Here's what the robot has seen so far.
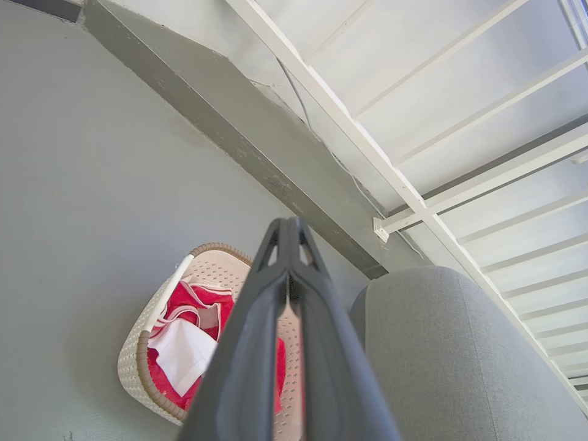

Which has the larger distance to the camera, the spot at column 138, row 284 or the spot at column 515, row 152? the spot at column 515, row 152
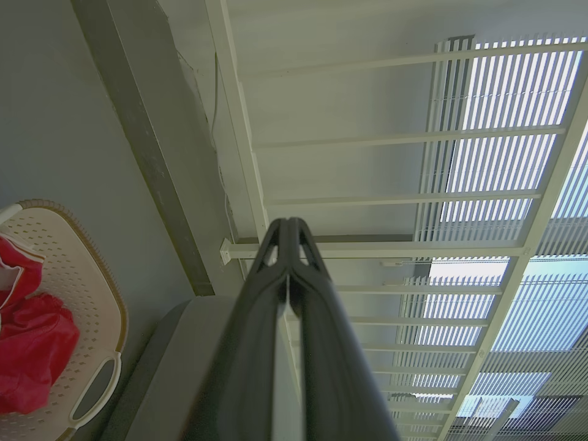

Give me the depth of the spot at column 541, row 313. 1362 mm
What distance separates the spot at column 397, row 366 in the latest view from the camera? 1491 mm
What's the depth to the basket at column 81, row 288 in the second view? 451 mm
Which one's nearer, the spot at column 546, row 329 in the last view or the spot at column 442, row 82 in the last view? the spot at column 442, row 82 in the last view
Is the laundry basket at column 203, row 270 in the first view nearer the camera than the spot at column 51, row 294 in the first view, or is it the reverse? the spot at column 51, row 294 in the first view
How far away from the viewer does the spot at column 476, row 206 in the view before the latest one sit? 1124 mm
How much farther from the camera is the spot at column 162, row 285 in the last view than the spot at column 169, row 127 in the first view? 172 mm
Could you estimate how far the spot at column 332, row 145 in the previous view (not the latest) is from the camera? 1073 mm
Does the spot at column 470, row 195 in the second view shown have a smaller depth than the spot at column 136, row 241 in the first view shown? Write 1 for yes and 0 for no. 0
